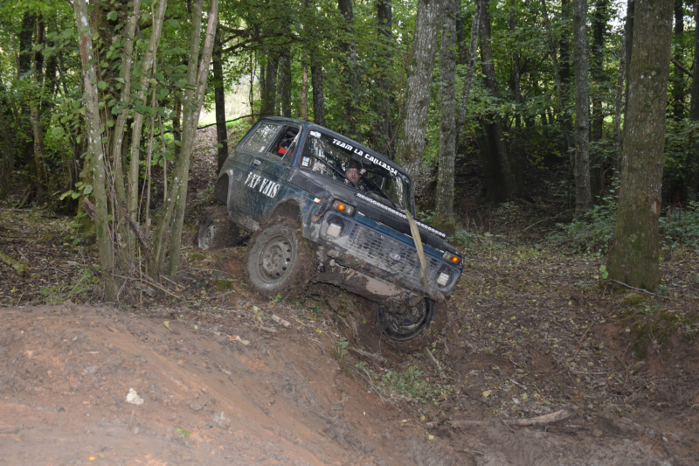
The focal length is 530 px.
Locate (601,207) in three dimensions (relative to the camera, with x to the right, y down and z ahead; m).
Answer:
(6.25, -0.63, 13.03)

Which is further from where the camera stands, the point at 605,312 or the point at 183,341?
the point at 605,312

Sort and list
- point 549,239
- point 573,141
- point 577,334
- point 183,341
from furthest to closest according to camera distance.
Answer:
1. point 573,141
2. point 549,239
3. point 577,334
4. point 183,341

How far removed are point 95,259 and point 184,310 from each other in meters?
2.52

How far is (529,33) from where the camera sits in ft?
61.3

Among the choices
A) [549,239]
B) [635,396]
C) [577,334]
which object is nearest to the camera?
[635,396]

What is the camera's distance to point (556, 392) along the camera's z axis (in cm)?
565

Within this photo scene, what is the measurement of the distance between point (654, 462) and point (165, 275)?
483cm

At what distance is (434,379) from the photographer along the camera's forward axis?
5.90 m

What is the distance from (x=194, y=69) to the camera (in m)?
5.38

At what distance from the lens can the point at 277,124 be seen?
7.16 metres

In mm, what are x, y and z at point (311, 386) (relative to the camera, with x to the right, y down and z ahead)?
(-324, 1312, 4484)

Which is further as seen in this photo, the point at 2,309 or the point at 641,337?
the point at 641,337

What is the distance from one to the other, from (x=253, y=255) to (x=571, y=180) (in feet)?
48.9

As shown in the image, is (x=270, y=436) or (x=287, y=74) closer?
(x=270, y=436)

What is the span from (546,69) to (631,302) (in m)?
17.4

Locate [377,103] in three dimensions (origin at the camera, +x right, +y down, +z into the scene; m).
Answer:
(0.66, -3.10, 12.62)

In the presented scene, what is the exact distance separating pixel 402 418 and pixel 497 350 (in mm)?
2333

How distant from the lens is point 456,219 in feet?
52.2

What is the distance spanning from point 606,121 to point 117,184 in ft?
78.0

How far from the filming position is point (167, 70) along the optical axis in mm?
5082

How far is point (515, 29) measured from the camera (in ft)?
61.8

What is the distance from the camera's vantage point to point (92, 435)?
8.66 ft
